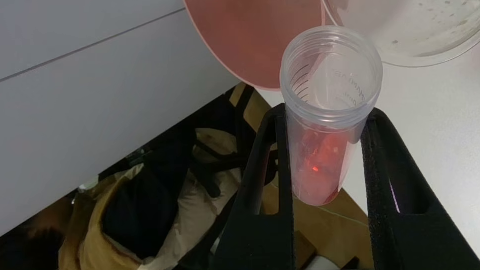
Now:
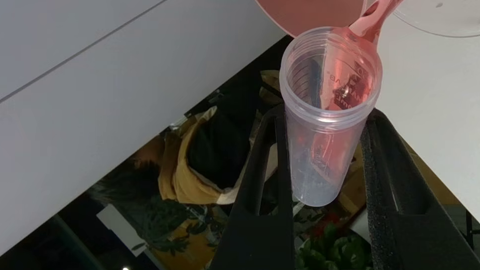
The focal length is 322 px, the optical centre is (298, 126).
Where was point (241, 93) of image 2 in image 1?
[172, 150]
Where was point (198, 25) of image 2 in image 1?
[136, 73]
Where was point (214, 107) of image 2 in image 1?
[139, 165]
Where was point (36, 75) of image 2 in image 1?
out of view
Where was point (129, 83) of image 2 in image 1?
[45, 129]
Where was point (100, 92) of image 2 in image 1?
[4, 138]
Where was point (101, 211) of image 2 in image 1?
out of view
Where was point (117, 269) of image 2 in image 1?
out of view
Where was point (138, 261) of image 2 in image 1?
out of view
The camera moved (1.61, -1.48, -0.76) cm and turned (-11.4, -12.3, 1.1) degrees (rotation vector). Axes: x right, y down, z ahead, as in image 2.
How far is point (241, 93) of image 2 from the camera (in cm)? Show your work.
Same point in image 1: (172, 150)
Lens distortion: small
With the camera's turn undone = (172, 150) rotated by (11.4, 12.3, -1.1) degrees = (246, 88)
Shift in x = 246 - 241 = 5 px, too small to triangulate
Depth by eye ~ 94.1 cm
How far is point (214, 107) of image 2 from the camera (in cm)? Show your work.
Same point in image 1: (139, 165)
Lens distortion: small
With the camera's turn undone = (139, 165) rotated by (11.4, 12.3, -1.1) degrees = (219, 102)
Shift in x = 219 - 214 = 5 px, too small to triangulate
Depth by eye ~ 93.5 cm
